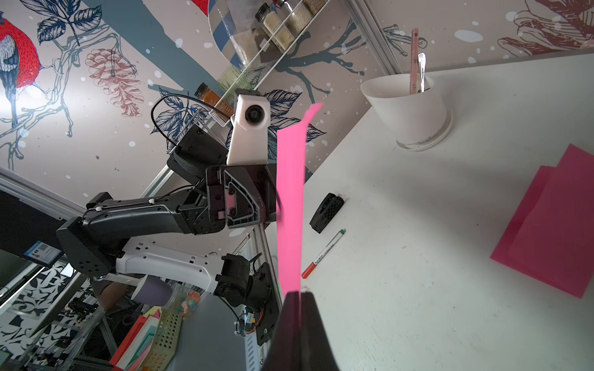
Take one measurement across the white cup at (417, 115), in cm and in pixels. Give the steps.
True span: about 17.3 cm
Edge pixels: (390, 75), (436, 142)
Apparent span = sqrt((436 - 390)^2 + (142 - 75)^2) = 81 px
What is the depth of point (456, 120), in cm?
45.0
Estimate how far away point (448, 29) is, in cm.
53.4
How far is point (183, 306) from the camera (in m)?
0.806
